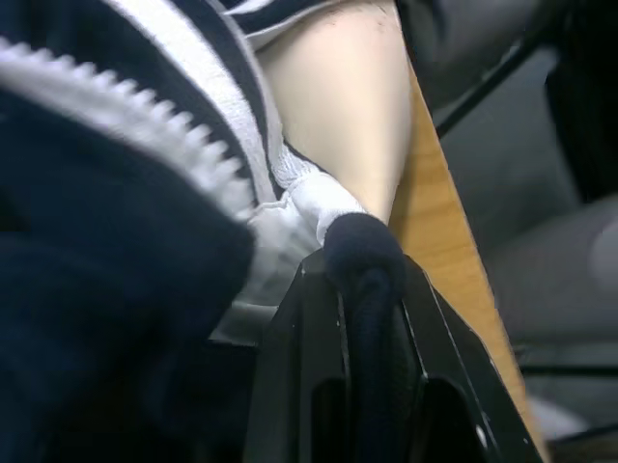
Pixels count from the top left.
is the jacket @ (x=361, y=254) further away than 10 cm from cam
nope
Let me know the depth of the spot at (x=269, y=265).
about 9.4 cm
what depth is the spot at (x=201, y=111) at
about 9.5 cm
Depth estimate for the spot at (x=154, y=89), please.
about 8.9 cm
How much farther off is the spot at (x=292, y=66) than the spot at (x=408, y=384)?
about 7.3 cm
